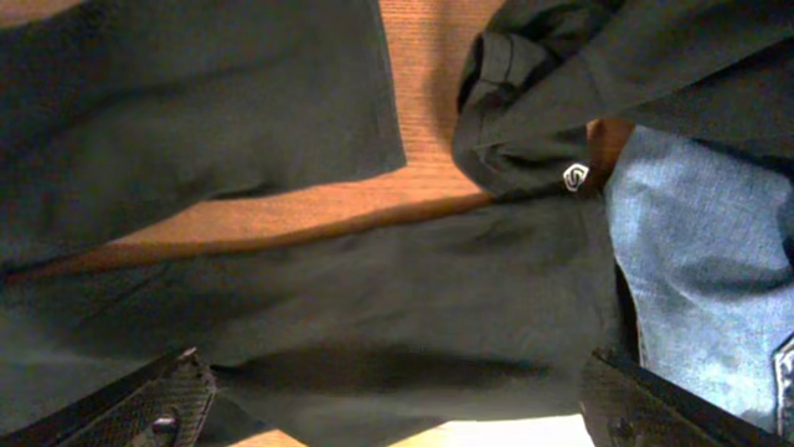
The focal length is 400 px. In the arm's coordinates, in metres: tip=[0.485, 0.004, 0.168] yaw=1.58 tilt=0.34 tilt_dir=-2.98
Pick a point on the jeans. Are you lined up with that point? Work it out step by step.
Jeans: at (699, 203)
Spot straight below the gripper: (409, 250)
Gap right in the image ≈ 0.151 m
Gap up in the image ≈ 0.035 m
Image right, in the arm's axes = (cos(yaw), sin(yaw)) = (cos(1.58), sin(1.58)) = (-0.009, 1.000)
Image up, in the arm's axes = (-sin(yaw), cos(yaw)) = (-1.000, -0.009)
Move = gap right · image right + gap up · image up = 0.151 · (-0.009, 1.000) + 0.035 · (-1.000, -0.009) = (-0.036, 0.151) m
New position = tip + move = (0.485, 0.004) + (-0.036, 0.151) = (0.449, 0.155) m
Distance to move = √((-0.036)² + 0.151²) = 0.155 m
Lined up (within 0.02 m)? 0.155 ≥ 0.02, so no
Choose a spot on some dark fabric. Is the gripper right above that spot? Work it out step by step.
Dark fabric: at (182, 101)
Spot straight below the gripper: (409, 250)
Gap right in the image ≈ -0.150 m
Gap up in the image ≈ 0.098 m
Image right, in the arm's axes = (cos(yaw), sin(yaw)) = (cos(1.58), sin(1.58)) = (-0.009, 1.000)
Image up, in the arm's axes = (-sin(yaw), cos(yaw)) = (-1.000, -0.009)
Move = gap right · image right + gap up · image up = -0.150 · (-0.009, 1.000) + 0.098 · (-1.000, -0.009) = (-0.097, -0.151) m
New position = tip + move = (0.485, 0.004) + (-0.097, -0.151) = (0.388, -0.147) m
Distance to move = √((-0.097)² + (-0.151)²) = 0.179 m
Lined up (within 0.02 m)? 0.179 ≥ 0.02, so no
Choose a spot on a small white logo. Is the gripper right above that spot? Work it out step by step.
Small white logo: at (575, 175)
Spot straight below the gripper: (409, 250)
Gap right in the image ≈ 0.100 m
Gap up in the image ≈ 0.050 m
Image right, in the arm's axes = (cos(yaw), sin(yaw)) = (cos(1.58), sin(1.58)) = (-0.009, 1.000)
Image up, in the arm's axes = (-sin(yaw), cos(yaw)) = (-1.000, -0.009)
Move = gap right · image right + gap up · image up = 0.100 · (-0.009, 1.000) + 0.050 · (-1.000, -0.009) = (-0.051, 0.100) m
New position = tip + move = (0.485, 0.004) + (-0.051, 0.100) = (0.434, 0.104) m
Distance to move = √((-0.051)² + 0.100²) = 0.112 m
Lined up (within 0.02 m)? 0.112 ≥ 0.02, so no
